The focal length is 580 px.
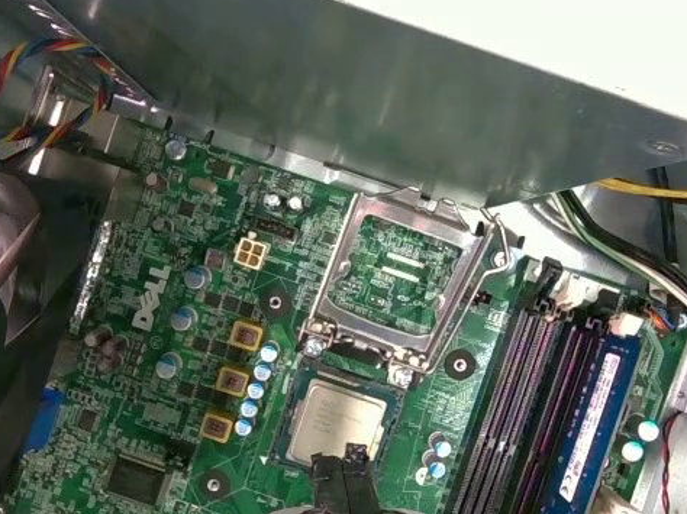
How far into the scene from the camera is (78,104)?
0.183m

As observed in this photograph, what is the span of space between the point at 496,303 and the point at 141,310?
0.138m

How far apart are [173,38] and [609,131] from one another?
0.091 metres

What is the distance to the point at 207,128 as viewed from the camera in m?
0.226

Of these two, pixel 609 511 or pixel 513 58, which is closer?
pixel 513 58

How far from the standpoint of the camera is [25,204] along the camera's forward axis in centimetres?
14.2

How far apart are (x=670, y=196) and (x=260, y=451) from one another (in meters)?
0.170

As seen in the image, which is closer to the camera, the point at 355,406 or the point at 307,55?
the point at 307,55

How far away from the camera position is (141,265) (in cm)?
21.8

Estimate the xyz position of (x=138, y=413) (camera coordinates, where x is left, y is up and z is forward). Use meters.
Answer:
(0.080, -0.061, 0.219)

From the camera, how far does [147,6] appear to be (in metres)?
0.108

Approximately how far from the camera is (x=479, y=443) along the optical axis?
0.222 metres

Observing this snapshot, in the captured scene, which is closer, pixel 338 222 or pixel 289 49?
pixel 289 49

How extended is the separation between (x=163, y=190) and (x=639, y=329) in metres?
0.192

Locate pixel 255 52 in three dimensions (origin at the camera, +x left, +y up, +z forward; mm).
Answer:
(18, 42, 116)

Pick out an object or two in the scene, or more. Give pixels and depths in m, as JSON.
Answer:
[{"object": "green motherboard", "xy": [158, 335], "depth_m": 0.219}, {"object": "large grey box", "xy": [425, 31], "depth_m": 0.081}, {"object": "cpu", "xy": [336, 426], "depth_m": 0.216}]

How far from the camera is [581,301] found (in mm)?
214

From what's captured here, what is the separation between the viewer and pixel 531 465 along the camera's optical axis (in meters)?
0.219
